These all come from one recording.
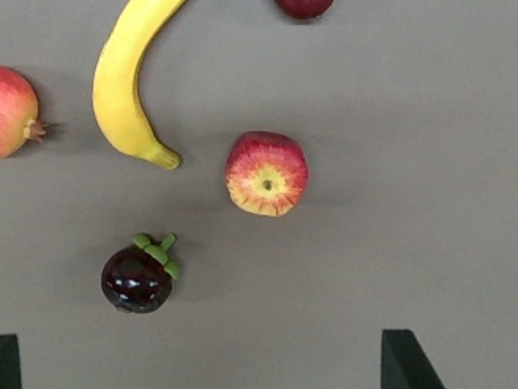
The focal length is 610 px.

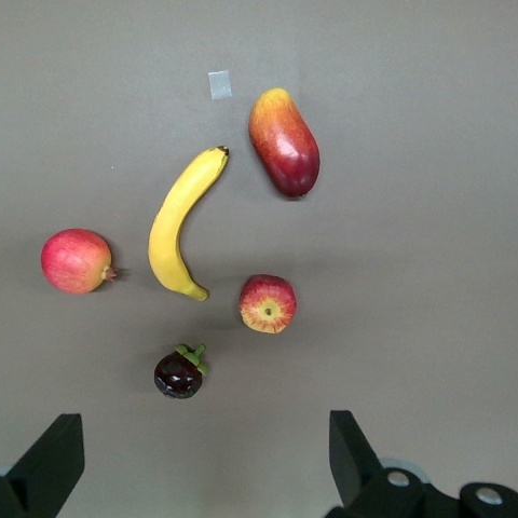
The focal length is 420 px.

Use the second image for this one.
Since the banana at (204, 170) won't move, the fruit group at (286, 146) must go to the left in the image to meet it.
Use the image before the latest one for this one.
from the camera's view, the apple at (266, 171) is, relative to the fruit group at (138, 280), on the right.
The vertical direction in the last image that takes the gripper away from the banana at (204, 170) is down.
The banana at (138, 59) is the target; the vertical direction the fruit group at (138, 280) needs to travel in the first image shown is up.
